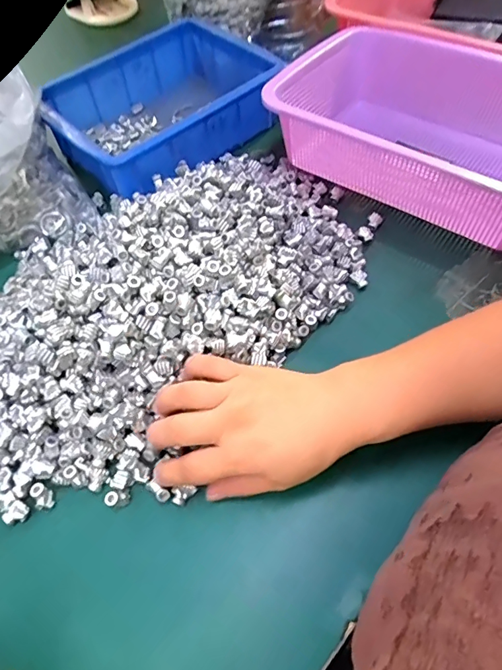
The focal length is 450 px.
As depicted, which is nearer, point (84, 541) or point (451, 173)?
point (84, 541)

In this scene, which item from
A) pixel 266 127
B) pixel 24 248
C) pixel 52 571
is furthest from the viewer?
pixel 266 127

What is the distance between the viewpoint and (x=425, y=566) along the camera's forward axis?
0.726ft

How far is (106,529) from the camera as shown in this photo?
316 mm

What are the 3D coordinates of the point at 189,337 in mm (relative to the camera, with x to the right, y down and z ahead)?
(-45, 2, 333)

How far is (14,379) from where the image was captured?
1.098 feet

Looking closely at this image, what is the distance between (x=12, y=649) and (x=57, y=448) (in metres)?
0.124

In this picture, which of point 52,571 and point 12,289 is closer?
point 52,571

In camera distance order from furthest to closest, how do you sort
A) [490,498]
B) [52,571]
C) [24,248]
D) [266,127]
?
[266,127] > [24,248] > [52,571] > [490,498]

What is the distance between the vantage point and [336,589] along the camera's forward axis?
11.41 inches

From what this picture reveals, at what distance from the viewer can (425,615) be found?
20.1 cm

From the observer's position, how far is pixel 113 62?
519mm

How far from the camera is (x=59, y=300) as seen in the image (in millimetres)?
344

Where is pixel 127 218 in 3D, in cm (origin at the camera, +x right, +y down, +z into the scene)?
(-10.5, -9.9, 38.1)

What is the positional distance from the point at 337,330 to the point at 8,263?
0.334 meters

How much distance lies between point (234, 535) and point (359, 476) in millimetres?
96

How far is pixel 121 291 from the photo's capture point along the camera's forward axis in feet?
1.118

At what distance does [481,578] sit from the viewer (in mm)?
187

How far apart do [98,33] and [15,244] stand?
17.28 inches

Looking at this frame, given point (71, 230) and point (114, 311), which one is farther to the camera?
point (71, 230)

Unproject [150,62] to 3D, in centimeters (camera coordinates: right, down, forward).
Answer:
(-12.2, -33.3, 55.0)

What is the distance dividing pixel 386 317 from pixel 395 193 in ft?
0.396

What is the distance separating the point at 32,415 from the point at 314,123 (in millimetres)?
341
